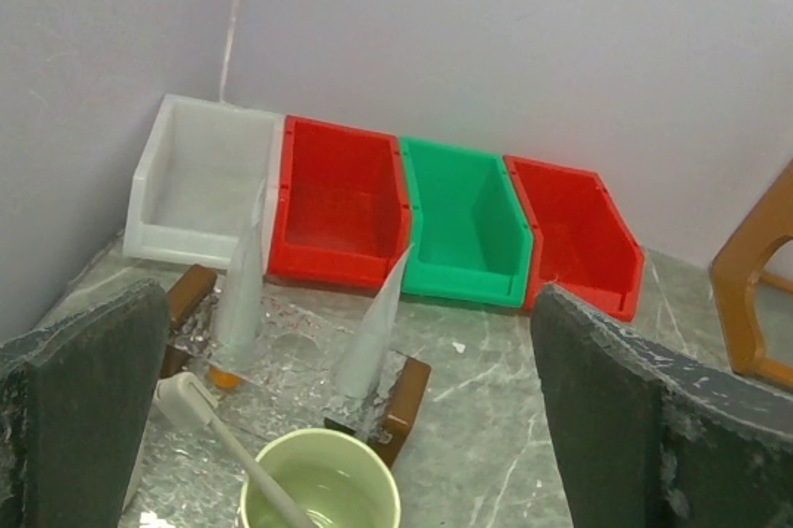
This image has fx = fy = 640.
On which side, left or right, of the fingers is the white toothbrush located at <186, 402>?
left

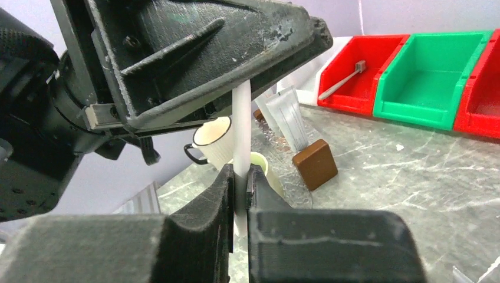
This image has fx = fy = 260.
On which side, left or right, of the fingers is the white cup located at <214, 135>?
left

